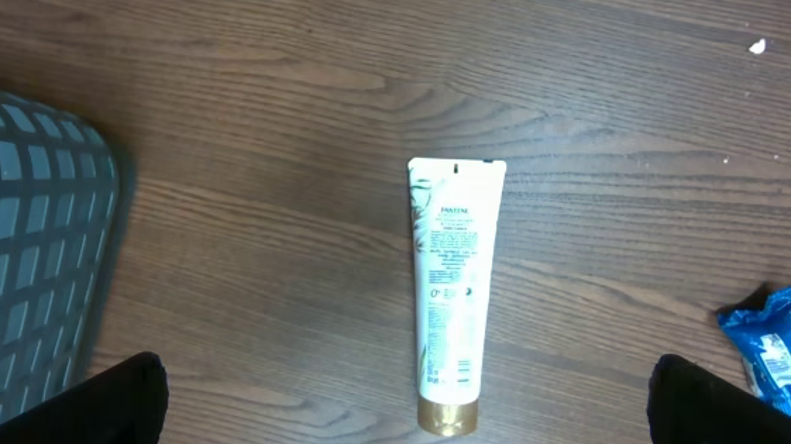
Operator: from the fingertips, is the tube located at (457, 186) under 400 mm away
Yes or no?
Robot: Yes.
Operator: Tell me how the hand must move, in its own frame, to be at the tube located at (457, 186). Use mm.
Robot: Right: 44 mm / down: 65 mm / forward: 268 mm.
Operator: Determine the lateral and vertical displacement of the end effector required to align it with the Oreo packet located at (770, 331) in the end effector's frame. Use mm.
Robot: Right: 276 mm / down: 153 mm.
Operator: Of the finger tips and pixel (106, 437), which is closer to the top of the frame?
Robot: The finger tips.
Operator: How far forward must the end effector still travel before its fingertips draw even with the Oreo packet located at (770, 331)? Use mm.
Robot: Roughly 197 mm.
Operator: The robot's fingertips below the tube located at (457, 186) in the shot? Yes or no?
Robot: Yes.
